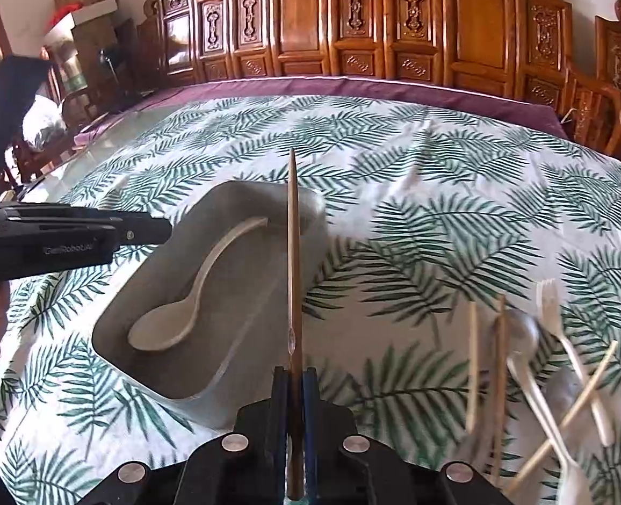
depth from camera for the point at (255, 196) 0.324 m.
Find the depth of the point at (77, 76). 1.341 m.
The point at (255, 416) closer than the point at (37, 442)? Yes.
